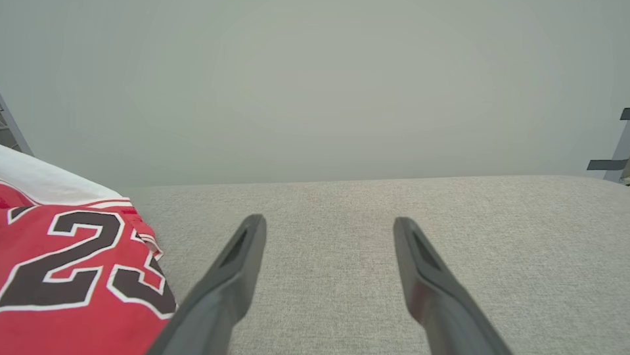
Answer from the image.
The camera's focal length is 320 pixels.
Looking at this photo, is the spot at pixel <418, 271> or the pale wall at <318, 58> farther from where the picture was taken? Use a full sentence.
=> For the spot at pixel <418, 271> versus the pale wall at <318, 58>, the deeper object is the pale wall at <318, 58>.
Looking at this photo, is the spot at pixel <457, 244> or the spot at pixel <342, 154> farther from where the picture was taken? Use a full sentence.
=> For the spot at pixel <457, 244> versus the spot at pixel <342, 154>, the deeper object is the spot at pixel <342, 154>.
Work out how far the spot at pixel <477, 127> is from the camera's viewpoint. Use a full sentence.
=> The spot at pixel <477, 127> lies at roughly 0.547 m from the camera.
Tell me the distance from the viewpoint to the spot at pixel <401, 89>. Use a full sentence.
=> In this image, the depth of the spot at pixel <401, 89> is roughly 0.535 m.
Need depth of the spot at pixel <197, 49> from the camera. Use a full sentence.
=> The image puts the spot at pixel <197, 49> at a depth of 0.551 m.
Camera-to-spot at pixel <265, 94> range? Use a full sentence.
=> The camera sees the spot at pixel <265, 94> at a depth of 0.572 m.
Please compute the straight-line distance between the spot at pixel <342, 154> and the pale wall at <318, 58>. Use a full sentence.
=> From the spot at pixel <342, 154> to the pale wall at <318, 58> it is 0.173 m.
